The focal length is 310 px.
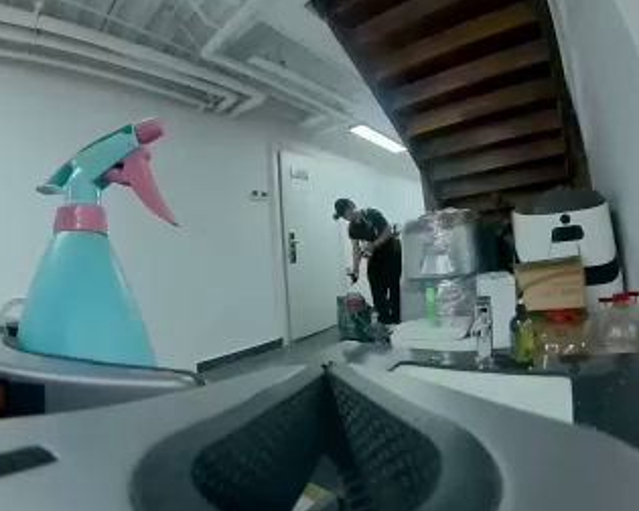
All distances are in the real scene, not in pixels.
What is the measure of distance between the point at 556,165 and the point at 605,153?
0.797 meters

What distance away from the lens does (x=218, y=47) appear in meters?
1.681

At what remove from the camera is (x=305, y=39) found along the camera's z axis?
177.8 centimetres

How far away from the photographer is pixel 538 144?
196.3 cm

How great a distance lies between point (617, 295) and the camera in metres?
0.959

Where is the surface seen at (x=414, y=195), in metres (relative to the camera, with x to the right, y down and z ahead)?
(1.698, -1.051, 5.211)

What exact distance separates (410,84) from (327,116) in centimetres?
120.5

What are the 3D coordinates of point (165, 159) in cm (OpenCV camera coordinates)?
(-121.7, -73.1, 219.6)

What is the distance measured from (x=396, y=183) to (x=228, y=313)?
342.9cm

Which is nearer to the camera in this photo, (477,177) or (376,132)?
(477,177)

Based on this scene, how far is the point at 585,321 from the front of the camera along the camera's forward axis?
1050mm

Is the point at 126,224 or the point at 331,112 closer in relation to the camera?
the point at 126,224

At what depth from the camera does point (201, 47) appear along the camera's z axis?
6.414 ft

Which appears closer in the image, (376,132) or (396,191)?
(376,132)

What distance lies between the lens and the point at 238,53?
2.099 metres

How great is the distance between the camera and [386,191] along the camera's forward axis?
4.525 m

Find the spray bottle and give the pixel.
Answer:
(84,282)

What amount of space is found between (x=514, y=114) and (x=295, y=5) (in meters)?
1.711
